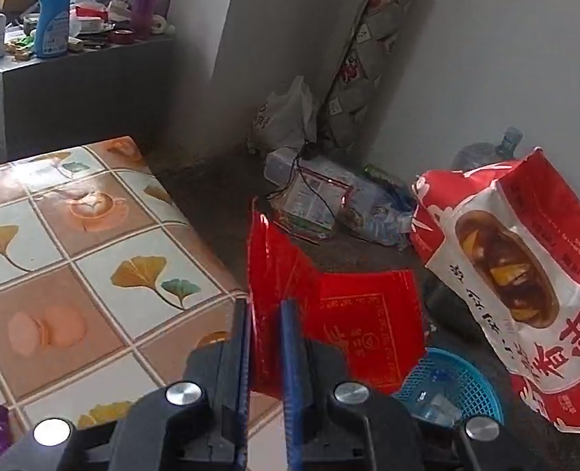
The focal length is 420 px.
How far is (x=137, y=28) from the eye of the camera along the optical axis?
3.329 ft

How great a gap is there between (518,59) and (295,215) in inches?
35.84

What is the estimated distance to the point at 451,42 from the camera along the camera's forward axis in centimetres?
126.9

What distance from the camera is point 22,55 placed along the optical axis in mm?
744

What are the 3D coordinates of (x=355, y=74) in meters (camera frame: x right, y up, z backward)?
(0.234, 0.557, -1.377)

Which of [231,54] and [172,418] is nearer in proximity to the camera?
[172,418]

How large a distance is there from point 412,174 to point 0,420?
1.537m

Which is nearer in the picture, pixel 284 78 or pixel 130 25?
pixel 130 25

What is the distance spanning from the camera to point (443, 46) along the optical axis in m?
1.291

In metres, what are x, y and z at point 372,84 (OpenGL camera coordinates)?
(0.298, 0.531, -1.404)

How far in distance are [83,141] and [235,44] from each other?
538mm

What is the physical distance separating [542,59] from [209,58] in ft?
3.528

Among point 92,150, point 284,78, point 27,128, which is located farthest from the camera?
point 284,78

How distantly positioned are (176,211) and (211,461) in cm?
37.0

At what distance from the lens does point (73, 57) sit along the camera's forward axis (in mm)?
831

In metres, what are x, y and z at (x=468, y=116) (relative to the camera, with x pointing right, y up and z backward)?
(0.631, 0.405, -1.335)

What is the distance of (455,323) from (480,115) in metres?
0.724

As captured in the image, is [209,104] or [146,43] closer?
[146,43]

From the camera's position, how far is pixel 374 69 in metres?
1.363

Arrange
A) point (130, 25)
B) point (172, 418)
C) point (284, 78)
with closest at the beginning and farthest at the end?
point (172, 418), point (130, 25), point (284, 78)

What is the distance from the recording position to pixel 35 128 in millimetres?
845

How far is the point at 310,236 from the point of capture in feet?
4.035

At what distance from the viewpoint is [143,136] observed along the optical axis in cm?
124.4
